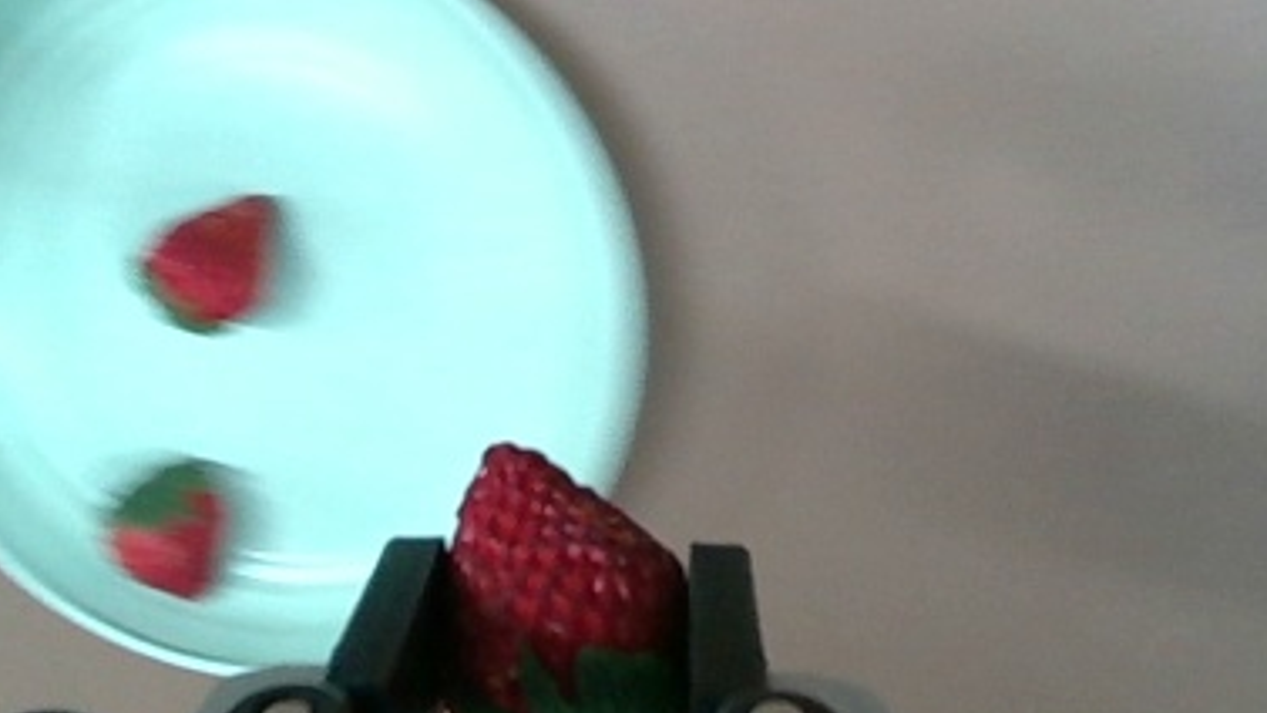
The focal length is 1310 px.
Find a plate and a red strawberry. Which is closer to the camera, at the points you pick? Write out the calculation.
Plate: pixel (169, 58), depth ≈ 33.1 cm
Red strawberry: pixel (573, 603), depth ≈ 14.1 cm
Depths: 14.1 < 33.1
Closer to the camera: red strawberry
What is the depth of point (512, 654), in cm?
14.1
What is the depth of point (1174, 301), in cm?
31.3
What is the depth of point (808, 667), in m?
0.342
